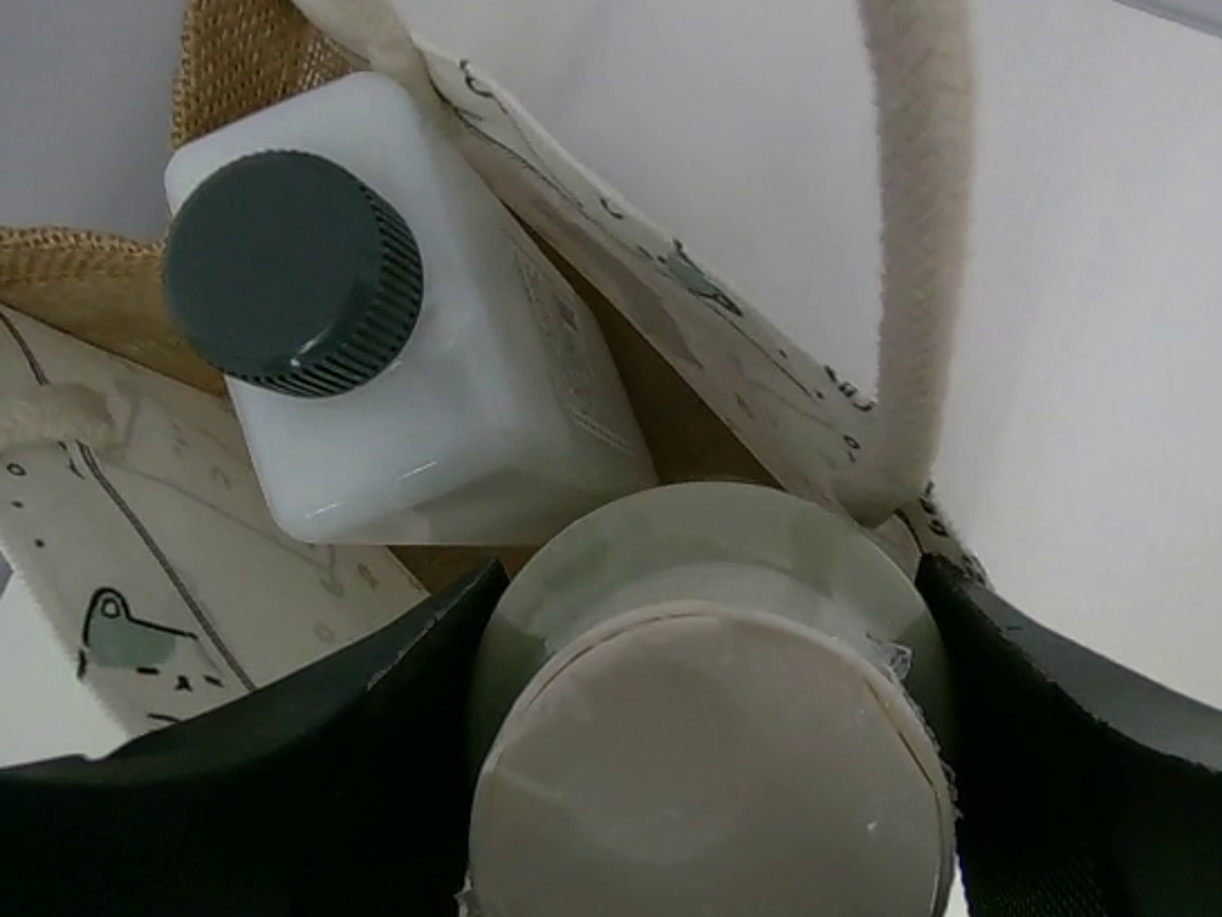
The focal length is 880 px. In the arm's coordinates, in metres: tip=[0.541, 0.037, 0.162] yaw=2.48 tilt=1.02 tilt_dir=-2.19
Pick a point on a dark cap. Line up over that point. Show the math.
Dark cap: pixel (292, 265)
Going straight down, the gripper lands at: (714, 577)
Offset right in the image: about -0.059 m
Offset up in the image: about 0.045 m
Image right, in the arm's axes = (cos(yaw), sin(yaw)) = (cos(2.48), sin(2.48)) = (-0.789, 0.614)
Image up, in the arm's axes = (-sin(yaw), cos(yaw)) = (-0.614, -0.789)
Move = offset right * image right + offset up * image up = -0.059 * (-0.789, 0.614) + 0.045 * (-0.614, -0.789) = (0.019, -0.072) m
Goal = tip + move = (0.541, 0.037) + (0.019, -0.072) = (0.560, -0.035) m
Length of the move = sqrt(0.019^2 + (-0.072)^2) = 0.074 m
Already lined up (within 0.02 m)? 0.074 >= 0.02, so no
